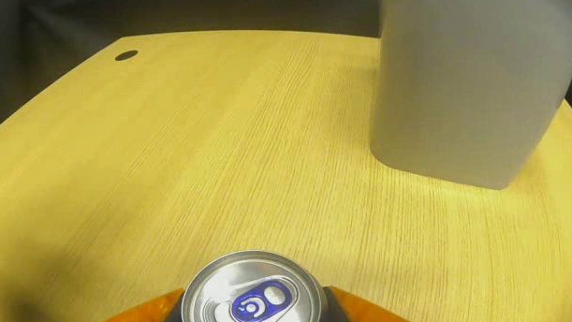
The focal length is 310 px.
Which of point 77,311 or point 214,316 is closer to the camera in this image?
point 214,316

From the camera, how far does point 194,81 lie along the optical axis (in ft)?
1.396

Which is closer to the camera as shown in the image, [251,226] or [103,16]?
[251,226]

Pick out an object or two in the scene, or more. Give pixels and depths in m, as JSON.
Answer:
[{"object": "pop can", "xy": [253, 310], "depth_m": 0.117}]

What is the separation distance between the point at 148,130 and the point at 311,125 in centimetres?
20.0

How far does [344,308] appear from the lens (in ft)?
0.412

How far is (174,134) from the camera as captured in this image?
1.100ft

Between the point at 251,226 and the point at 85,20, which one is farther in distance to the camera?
the point at 85,20

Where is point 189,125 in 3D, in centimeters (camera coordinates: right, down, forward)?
(-11.6, -4.9, 34.7)

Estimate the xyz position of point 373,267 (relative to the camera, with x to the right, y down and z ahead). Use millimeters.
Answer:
(70, 93, 212)

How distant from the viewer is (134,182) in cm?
28.0

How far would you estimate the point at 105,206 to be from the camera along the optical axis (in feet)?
0.842

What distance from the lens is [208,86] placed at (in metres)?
0.413

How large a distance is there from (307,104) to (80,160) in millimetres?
300

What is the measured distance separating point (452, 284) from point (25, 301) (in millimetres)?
384

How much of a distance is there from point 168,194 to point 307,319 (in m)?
0.202

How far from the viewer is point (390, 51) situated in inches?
8.96

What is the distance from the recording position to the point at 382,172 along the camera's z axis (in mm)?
289
